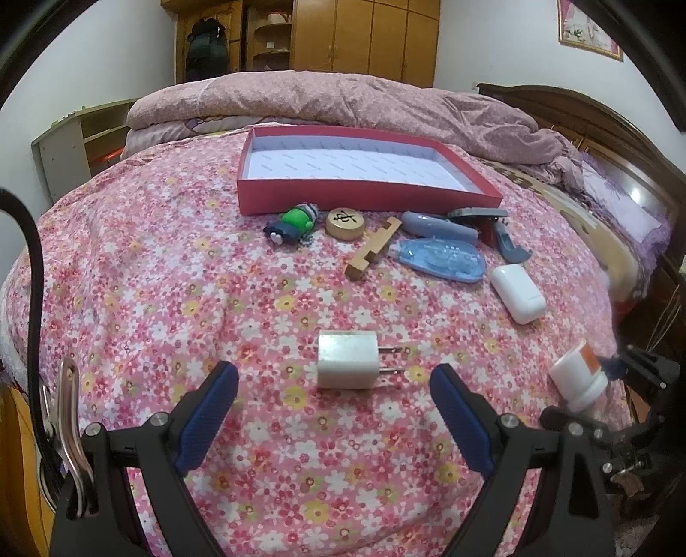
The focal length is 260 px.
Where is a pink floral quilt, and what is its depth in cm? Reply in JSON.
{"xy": [172, 266], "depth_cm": 16.9}
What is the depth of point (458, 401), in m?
0.083
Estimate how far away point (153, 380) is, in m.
0.114
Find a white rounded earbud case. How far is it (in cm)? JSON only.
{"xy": [518, 294], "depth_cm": 16.7}
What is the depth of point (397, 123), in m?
0.634
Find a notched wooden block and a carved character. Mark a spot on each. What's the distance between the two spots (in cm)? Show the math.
Notched wooden block: at (371, 251), depth ≈ 18.2 cm
Carved character: at (344, 223), depth ≈ 19.7 cm
Offset across the image ≈ 3.0 cm
Depth offset = 19.7 - 18.2 = 1.5 cm
Straight-line distance = √(offset across the image² + depth offset²) = √(3.0² + 1.5²) = 3.4 cm
